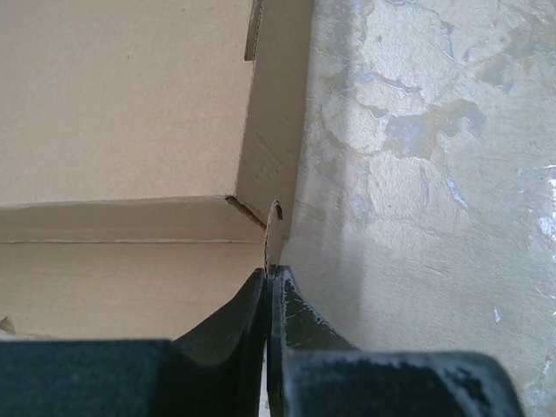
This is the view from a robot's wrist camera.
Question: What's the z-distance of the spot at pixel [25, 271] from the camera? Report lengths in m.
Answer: 0.233 m

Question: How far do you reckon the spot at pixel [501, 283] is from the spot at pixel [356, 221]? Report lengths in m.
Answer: 0.067 m

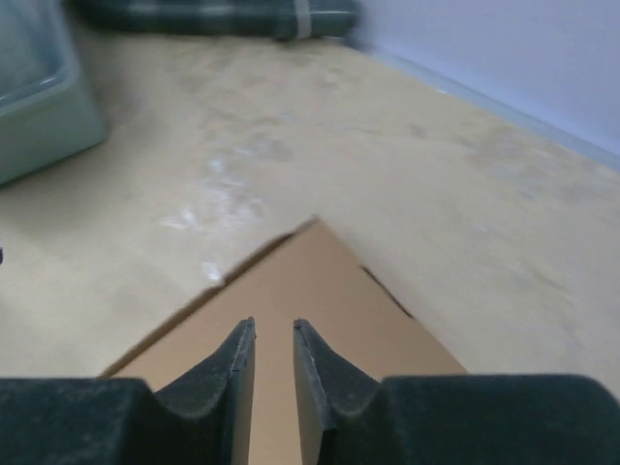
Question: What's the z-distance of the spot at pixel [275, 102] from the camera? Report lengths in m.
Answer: 0.516 m

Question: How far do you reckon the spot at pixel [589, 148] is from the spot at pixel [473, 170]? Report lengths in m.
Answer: 0.135 m

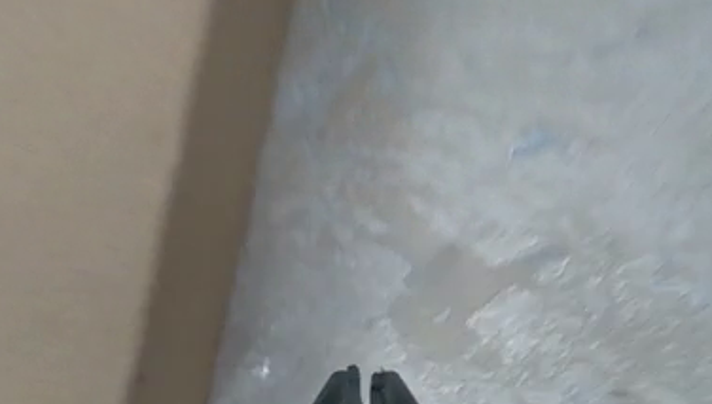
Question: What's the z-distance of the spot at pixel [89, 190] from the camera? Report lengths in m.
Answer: 0.140 m

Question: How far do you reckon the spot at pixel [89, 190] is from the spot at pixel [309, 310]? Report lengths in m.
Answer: 0.078 m

